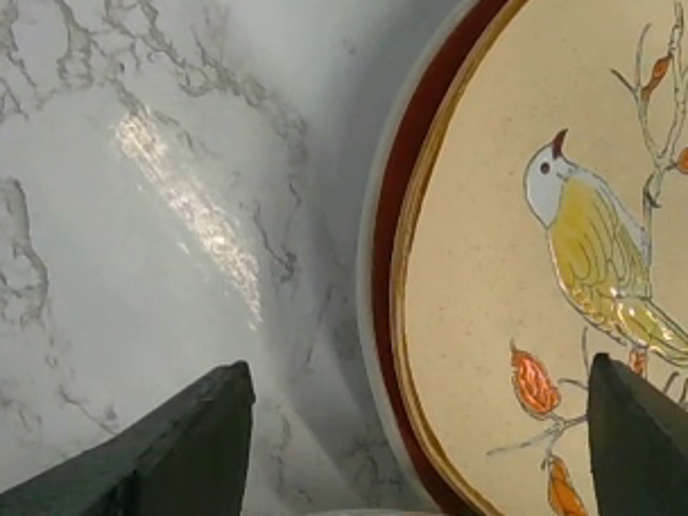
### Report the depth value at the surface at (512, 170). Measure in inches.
Roughly 10.1 in.

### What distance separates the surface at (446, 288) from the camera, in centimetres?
Roughly 24.3 cm.

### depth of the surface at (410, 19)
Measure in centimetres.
Roughly 26.7 cm.

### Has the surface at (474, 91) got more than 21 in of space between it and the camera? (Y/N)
N.

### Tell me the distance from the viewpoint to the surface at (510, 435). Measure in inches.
Roughly 10.3 in.

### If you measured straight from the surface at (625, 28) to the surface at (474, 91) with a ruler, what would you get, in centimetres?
Roughly 7.3 cm.

